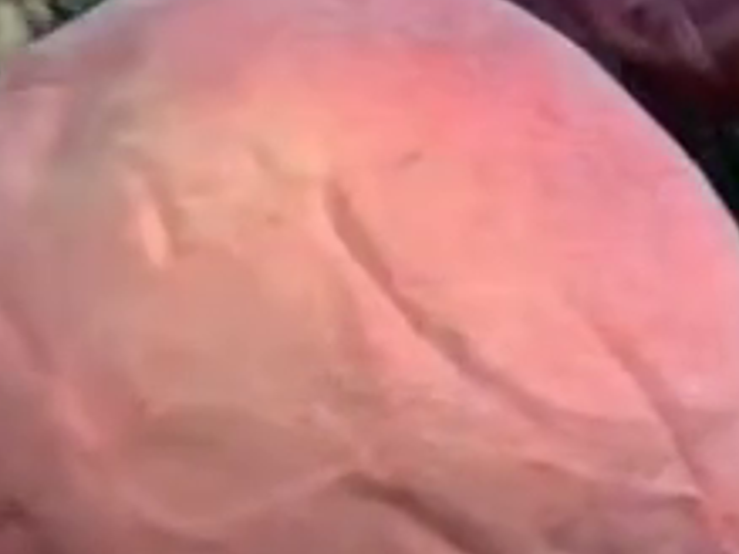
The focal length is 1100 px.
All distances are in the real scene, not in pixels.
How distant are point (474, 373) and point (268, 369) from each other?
0.47 inches

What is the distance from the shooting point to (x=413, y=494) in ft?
0.210

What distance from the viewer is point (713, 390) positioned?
0.234 ft

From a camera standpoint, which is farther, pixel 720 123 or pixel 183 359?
pixel 720 123

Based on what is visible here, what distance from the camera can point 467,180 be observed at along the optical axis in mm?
70

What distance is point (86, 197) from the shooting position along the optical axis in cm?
6.7

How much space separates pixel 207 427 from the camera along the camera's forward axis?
2.48 inches

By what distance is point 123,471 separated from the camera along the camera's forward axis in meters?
0.062

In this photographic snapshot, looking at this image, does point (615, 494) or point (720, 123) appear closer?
point (615, 494)

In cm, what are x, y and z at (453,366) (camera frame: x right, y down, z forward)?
(0.5, 0.5, 6.6)

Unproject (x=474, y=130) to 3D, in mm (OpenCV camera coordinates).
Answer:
(6, -9, 73)

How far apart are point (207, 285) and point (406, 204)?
0.52 inches

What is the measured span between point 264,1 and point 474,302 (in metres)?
0.026

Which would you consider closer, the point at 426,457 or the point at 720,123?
the point at 426,457

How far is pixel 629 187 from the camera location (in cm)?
7.5

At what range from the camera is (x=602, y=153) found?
7.6cm

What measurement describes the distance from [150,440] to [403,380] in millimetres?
15

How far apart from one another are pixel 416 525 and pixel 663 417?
16 mm

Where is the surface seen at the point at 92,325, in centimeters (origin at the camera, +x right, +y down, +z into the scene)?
(-1.7, 0.3, 6.4)

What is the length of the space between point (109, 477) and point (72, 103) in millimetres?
26

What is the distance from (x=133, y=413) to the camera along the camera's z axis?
0.063m
